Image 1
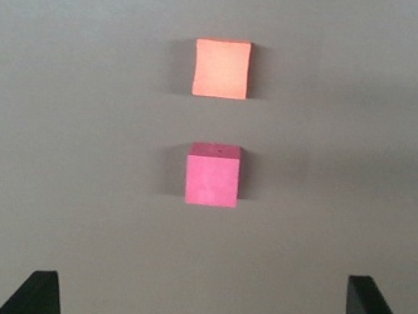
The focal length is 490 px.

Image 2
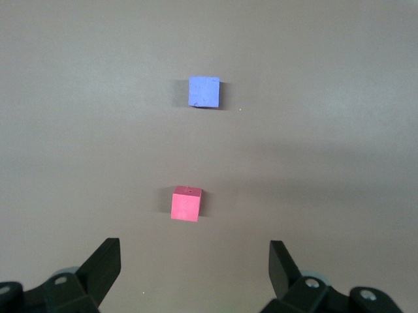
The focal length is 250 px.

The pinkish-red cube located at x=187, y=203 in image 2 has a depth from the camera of 55.4cm.
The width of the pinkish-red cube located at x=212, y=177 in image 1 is 6.2cm.
